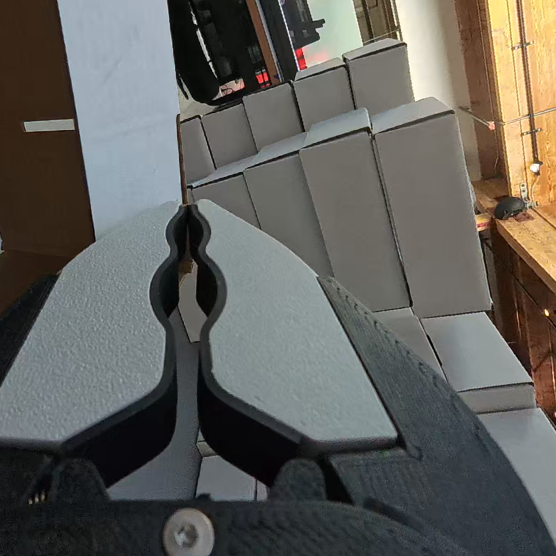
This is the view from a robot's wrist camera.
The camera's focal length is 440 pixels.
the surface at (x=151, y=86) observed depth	122 millimeters.
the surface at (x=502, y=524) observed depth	65 millimeters.
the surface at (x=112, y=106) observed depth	109 millimeters.
